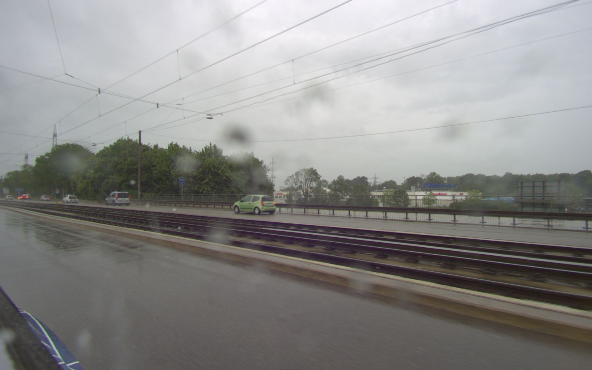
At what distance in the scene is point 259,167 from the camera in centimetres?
7089

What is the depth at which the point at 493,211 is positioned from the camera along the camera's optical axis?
1546 cm

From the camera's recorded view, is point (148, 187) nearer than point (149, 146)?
Yes

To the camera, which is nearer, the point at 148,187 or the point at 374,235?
the point at 374,235

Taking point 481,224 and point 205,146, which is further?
point 205,146

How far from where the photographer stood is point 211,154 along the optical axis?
50.1 m

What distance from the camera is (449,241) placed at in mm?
8733

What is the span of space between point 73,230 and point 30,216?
470 inches

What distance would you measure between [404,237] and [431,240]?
2.66 feet

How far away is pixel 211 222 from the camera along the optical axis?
13.9 metres

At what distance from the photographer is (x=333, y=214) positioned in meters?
22.1

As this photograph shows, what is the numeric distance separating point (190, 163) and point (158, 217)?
94.5 ft

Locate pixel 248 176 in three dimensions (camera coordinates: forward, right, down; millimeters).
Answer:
(68675, -9594, -1685)

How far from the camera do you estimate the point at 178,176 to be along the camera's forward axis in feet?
149

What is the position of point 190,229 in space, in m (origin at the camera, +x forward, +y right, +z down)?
(12.19, -4.01, 1.75)

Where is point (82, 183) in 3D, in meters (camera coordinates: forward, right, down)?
(76.71, -52.15, -0.11)

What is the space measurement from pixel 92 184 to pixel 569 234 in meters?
72.2

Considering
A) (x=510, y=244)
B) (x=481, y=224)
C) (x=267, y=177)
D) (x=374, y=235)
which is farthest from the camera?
(x=267, y=177)

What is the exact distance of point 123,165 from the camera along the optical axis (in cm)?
5919

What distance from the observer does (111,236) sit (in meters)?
10.5

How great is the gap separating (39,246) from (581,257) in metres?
12.7

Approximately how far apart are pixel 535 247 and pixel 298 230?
21.4 feet

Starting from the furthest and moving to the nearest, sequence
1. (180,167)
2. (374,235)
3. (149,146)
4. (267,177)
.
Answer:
(267,177) > (149,146) > (180,167) > (374,235)
